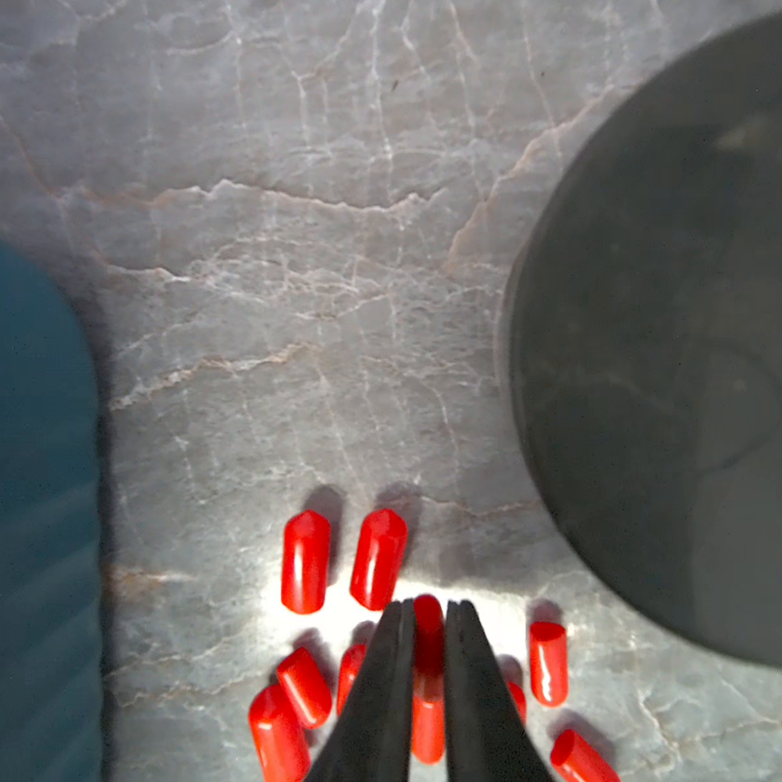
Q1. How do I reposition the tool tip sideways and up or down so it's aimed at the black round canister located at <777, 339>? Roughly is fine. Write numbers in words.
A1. Right by thirty-seven millimetres, up by seventy millimetres

